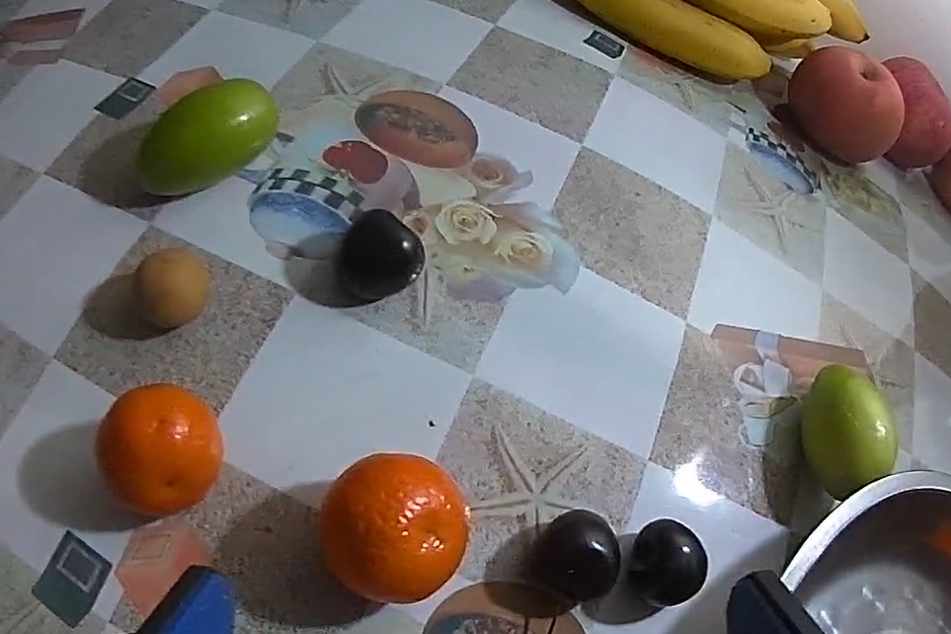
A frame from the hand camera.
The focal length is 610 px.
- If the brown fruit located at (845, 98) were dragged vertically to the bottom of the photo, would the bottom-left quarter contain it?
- no
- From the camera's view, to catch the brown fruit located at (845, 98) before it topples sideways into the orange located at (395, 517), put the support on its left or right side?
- left
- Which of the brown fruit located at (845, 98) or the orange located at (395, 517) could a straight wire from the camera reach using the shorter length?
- the orange
